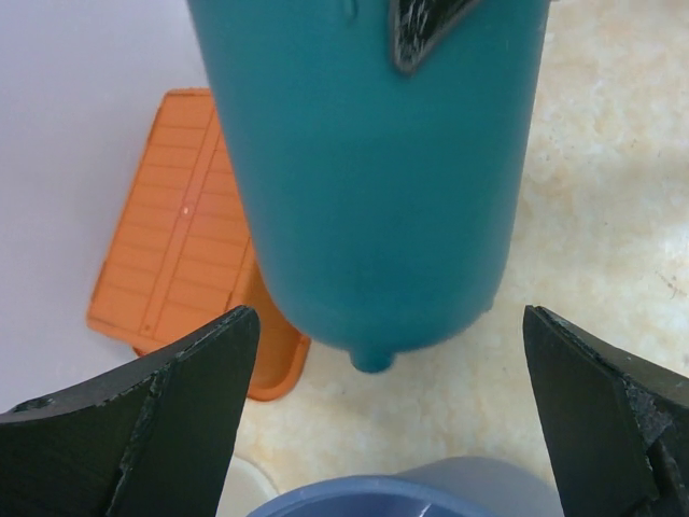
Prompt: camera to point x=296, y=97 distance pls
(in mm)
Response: 236 millimetres

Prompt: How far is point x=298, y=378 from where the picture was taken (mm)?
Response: 547 millimetres

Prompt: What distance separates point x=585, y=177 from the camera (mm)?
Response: 457 millimetres

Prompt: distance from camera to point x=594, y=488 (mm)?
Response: 93 millimetres

